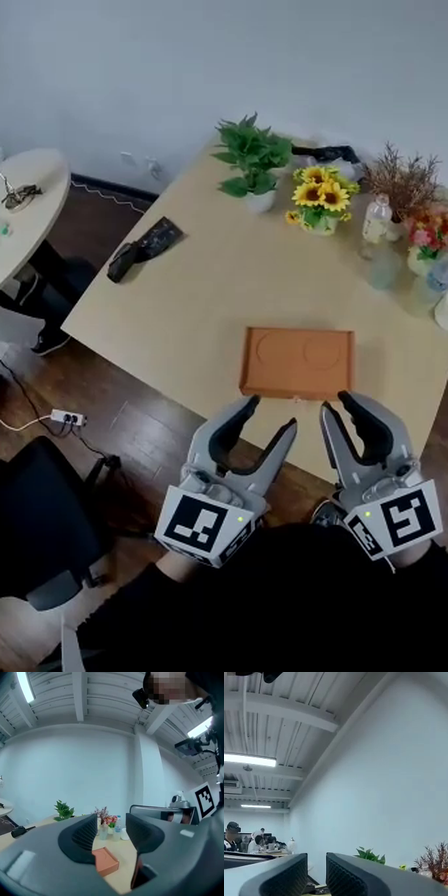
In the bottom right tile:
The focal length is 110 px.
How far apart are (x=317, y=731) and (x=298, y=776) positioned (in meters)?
1.364

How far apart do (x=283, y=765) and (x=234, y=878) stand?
123.09 inches

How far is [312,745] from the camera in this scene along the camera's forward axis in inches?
94.21

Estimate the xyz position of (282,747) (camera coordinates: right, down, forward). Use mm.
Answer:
(-1161, -849, 2266)

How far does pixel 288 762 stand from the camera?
2.743m

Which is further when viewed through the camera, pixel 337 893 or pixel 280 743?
pixel 280 743

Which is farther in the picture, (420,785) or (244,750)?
(244,750)

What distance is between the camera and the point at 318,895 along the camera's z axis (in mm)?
497

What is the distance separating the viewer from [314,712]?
158.6cm

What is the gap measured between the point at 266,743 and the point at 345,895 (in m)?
2.667

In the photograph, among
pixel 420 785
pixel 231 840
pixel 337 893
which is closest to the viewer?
pixel 337 893

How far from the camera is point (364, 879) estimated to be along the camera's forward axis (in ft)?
0.172

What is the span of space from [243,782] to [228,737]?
1.964 meters

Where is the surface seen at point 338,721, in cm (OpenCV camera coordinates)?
(6.8, -103.6, 174.7)

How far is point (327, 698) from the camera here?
5.116 ft

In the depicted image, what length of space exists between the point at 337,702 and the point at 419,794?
175.3 centimetres

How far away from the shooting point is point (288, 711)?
4.546 feet

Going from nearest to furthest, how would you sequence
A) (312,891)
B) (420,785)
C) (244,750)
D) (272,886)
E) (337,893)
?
(272,886)
(337,893)
(312,891)
(420,785)
(244,750)

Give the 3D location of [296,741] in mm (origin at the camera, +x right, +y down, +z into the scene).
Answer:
(-809, -920, 2209)

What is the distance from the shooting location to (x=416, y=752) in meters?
0.853

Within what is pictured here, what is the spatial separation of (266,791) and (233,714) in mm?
3045

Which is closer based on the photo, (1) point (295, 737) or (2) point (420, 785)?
(2) point (420, 785)

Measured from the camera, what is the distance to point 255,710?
1197mm
